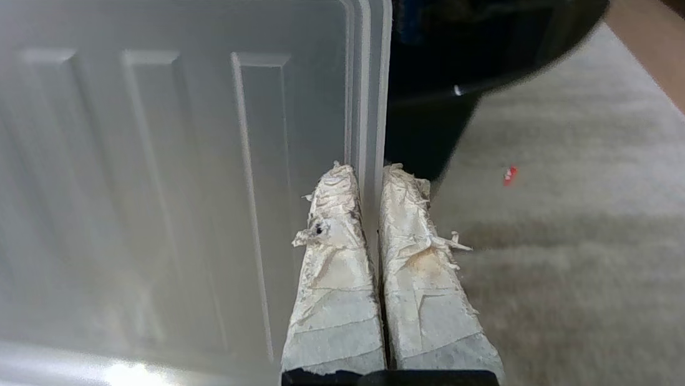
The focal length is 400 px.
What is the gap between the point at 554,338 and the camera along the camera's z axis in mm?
708

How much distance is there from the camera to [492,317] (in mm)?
733

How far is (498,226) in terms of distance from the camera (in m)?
0.861

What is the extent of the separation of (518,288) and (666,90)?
82.8 cm

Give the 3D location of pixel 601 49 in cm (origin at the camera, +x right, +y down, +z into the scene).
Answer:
(80.5, -44.5, 127.1)

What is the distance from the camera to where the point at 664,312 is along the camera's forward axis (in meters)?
0.738

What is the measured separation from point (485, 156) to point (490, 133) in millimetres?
84

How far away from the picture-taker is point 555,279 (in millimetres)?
782

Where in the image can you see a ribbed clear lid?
(151, 163)

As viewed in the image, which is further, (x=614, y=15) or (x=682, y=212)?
(x=614, y=15)

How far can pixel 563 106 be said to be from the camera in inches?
43.65

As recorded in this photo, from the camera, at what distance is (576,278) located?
78.1cm

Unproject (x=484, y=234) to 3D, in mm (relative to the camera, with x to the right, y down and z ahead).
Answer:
(298, 88, 849)

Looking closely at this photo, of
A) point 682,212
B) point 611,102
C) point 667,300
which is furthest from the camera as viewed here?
point 611,102

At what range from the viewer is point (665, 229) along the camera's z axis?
0.851m

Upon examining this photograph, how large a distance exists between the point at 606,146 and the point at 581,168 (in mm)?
115

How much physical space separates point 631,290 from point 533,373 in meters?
0.273

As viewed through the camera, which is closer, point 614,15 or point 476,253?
point 476,253
